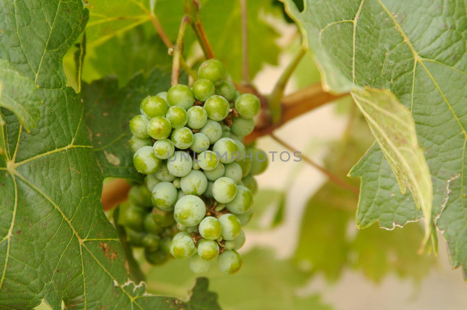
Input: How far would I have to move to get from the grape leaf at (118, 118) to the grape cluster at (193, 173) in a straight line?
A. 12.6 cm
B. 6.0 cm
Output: B.
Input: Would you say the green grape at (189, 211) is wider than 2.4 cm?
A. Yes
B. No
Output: B.
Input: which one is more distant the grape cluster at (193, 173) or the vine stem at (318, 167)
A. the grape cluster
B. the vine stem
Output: B.
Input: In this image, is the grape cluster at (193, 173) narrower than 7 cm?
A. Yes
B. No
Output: A.
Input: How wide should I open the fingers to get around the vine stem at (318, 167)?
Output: 0.2 cm
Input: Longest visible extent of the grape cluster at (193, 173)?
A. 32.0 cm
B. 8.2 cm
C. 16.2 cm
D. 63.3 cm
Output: B.
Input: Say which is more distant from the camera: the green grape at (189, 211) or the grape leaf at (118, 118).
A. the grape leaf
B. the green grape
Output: A.
